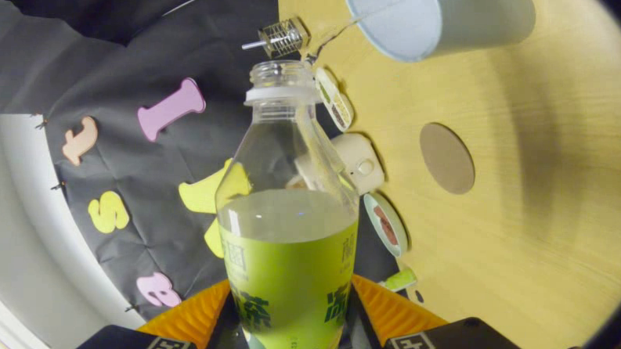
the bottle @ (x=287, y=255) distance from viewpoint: 3.3 in
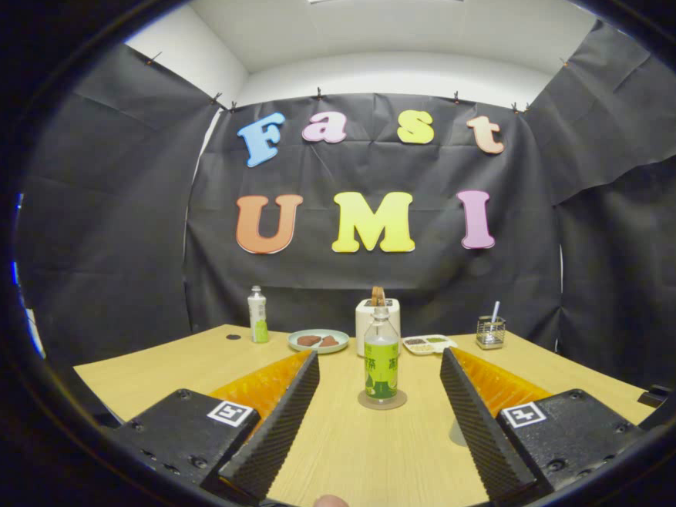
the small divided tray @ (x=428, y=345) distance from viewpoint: 25.0 in
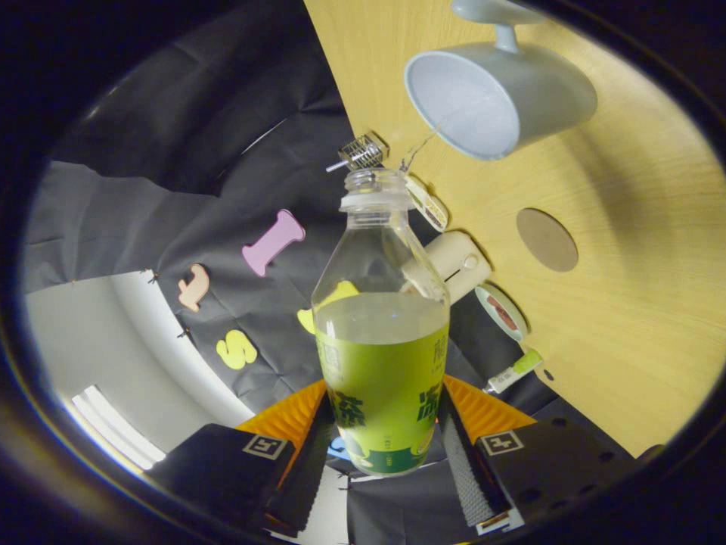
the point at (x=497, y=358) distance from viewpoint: 30.2 in
